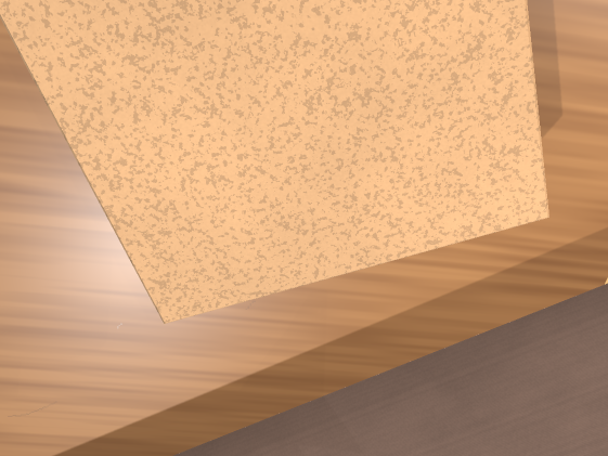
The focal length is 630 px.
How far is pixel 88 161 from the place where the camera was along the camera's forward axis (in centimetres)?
16.1

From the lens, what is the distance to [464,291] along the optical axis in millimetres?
231

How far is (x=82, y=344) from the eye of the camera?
0.23 meters

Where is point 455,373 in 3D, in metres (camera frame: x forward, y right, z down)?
(0.232, 0.056, 0.054)

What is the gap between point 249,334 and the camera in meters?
0.23

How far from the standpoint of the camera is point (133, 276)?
0.714 feet

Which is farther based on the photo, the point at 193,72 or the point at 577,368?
the point at 577,368

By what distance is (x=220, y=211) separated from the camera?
171 mm

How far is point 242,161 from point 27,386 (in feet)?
0.46

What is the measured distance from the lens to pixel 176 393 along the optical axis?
0.25m

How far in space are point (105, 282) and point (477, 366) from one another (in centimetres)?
13.7

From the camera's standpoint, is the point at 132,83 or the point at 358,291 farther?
the point at 358,291

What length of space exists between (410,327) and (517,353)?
1.54 inches

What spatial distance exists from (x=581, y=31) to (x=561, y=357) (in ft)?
0.35

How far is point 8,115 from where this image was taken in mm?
185

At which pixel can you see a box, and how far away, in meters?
[283,111], 0.158 meters

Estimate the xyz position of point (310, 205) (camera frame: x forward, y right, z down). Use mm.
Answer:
(172, 2, -6)
